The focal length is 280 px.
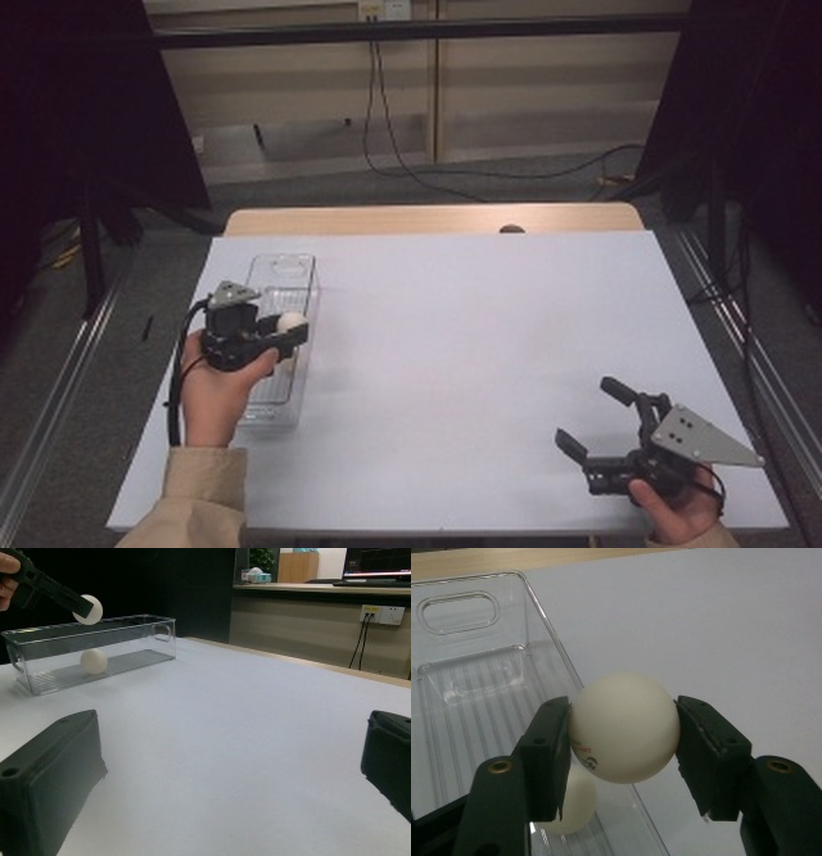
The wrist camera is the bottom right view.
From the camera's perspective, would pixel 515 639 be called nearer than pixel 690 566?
Yes

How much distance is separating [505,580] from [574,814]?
0.558 feet

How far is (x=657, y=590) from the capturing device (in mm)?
343

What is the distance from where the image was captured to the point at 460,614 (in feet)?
0.853

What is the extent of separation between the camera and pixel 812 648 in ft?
1.097

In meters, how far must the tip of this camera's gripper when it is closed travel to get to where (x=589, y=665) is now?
0.151

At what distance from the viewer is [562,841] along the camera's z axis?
0.172m

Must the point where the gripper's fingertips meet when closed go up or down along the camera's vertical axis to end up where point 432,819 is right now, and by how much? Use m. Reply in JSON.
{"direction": "down", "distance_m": 0.019}

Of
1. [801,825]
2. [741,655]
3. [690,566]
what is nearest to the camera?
[801,825]

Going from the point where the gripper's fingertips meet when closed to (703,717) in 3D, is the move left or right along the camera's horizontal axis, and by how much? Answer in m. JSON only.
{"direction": "right", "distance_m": 0.024}

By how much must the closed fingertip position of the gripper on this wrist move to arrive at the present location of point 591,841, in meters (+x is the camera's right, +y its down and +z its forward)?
(-0.017, 0.081, 0.061)

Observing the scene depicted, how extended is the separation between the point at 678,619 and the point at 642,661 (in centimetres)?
8.5

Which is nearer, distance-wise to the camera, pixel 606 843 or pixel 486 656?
pixel 606 843

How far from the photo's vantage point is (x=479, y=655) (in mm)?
238

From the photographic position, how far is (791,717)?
26.8 cm

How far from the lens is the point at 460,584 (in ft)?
0.618

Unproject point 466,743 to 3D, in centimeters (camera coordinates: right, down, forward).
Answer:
(-10.9, 3.0, 19.4)

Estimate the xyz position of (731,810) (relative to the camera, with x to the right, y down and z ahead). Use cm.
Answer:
(3.1, 2.9, 7.7)

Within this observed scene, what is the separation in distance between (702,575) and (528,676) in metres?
0.281

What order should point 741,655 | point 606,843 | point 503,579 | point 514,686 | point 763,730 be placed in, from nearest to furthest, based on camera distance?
point 606,843
point 503,579
point 514,686
point 763,730
point 741,655

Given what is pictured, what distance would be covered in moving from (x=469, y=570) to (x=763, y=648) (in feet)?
1.150

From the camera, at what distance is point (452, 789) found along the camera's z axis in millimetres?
176

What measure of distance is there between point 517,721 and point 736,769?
0.573 feet

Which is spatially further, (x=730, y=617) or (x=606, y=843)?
(x=730, y=617)

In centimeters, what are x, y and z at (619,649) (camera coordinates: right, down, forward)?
(0.3, -5.1, 27.5)

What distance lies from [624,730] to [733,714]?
0.212m

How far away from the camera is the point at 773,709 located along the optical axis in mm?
270
